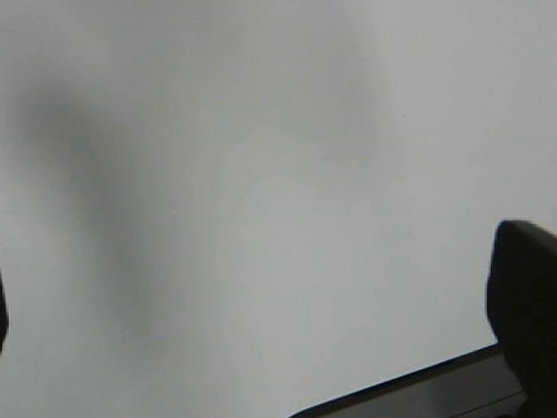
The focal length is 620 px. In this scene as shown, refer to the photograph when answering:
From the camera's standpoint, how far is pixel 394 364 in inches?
12.63

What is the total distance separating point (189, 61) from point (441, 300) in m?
0.172

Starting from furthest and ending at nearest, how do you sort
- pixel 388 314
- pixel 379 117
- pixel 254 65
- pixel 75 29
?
pixel 388 314, pixel 379 117, pixel 254 65, pixel 75 29

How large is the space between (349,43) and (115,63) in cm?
10.3

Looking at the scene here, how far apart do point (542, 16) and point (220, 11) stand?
0.513ft

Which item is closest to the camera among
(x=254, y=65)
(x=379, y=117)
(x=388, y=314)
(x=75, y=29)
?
(x=75, y=29)

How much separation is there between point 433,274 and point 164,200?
139 mm

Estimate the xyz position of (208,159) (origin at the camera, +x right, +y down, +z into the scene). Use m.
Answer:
(-0.031, -0.022, 0.268)

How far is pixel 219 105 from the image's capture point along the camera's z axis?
264 mm

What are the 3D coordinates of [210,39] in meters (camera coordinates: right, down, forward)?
(-0.029, -0.072, 0.255)

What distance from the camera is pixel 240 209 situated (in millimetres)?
278

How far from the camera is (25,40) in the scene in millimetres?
235

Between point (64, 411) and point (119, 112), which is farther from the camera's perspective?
point (64, 411)

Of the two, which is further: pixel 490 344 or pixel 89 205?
pixel 490 344

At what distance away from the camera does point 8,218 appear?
251 millimetres

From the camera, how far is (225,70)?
0.260 m

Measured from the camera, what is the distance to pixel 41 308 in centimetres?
26.5

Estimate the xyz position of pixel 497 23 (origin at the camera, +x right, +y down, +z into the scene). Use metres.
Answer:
(0.103, -0.088, 0.291)

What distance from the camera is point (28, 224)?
254mm

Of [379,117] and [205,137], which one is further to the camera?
[379,117]

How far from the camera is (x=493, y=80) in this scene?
0.297 meters

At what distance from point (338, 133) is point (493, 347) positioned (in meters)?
0.143

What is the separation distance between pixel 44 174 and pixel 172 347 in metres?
0.097
